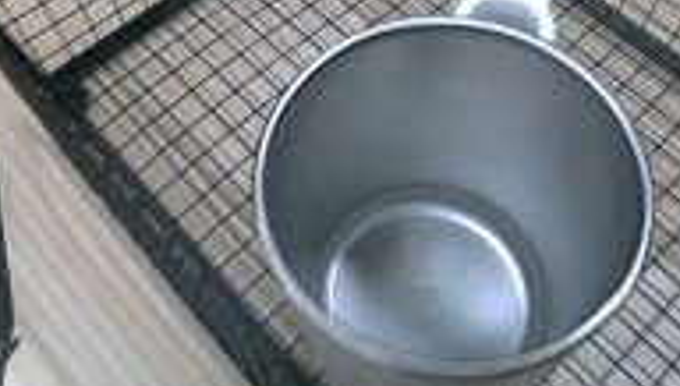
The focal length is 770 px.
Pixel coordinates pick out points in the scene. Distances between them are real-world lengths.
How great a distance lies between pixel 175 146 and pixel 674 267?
0.625 feet

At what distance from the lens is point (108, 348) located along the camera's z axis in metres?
0.27

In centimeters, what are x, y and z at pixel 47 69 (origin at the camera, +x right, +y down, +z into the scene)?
(-12.4, -5.3, 31.8)

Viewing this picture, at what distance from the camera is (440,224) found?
0.828ft

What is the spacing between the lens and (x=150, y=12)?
0.33 meters

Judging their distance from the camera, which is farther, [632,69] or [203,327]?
[632,69]

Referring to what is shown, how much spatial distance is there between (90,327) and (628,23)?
0.803ft

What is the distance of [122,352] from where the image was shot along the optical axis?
0.27 m

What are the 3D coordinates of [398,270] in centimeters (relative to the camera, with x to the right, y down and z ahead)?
(1.8, 2.4, 24.8)

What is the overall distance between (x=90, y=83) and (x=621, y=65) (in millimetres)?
220

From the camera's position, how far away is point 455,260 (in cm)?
24.8

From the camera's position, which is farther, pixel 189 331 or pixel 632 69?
pixel 632 69

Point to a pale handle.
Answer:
(515, 1)

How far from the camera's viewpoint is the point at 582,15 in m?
0.33

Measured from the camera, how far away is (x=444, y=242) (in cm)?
25.0

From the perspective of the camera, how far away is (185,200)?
29.3 cm

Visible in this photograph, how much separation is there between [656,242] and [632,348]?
4.1 cm
